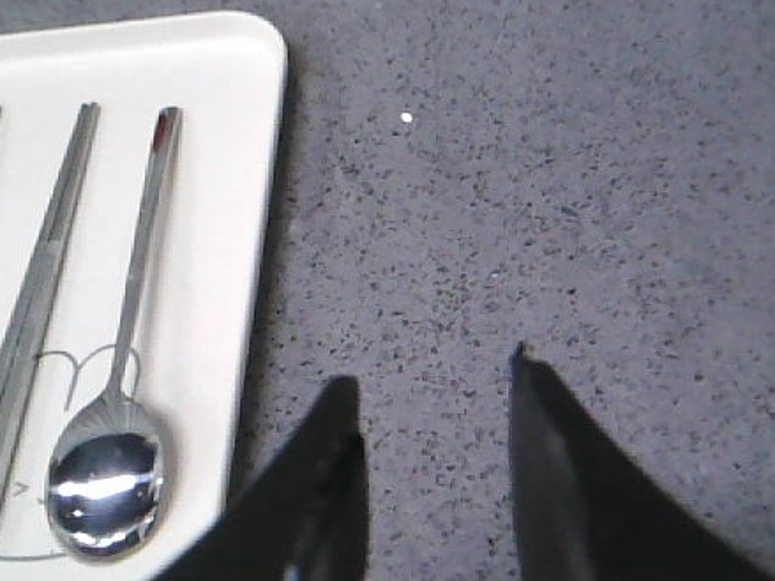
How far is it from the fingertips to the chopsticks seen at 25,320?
24.1cm
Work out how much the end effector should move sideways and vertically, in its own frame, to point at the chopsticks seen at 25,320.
left: 14.5cm / down: 7.9cm
